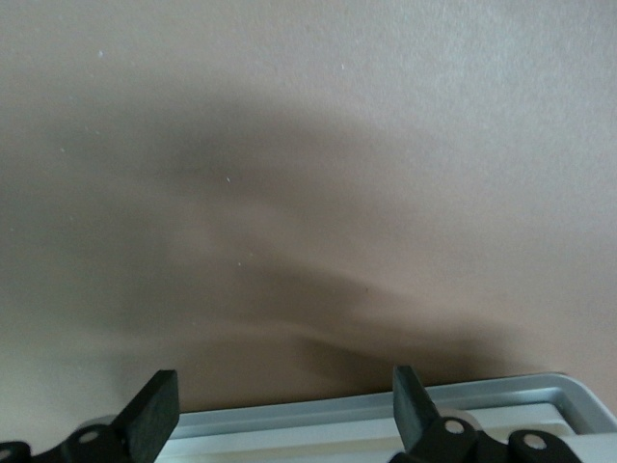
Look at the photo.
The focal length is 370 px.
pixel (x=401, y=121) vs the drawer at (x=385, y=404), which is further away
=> the drawer at (x=385, y=404)
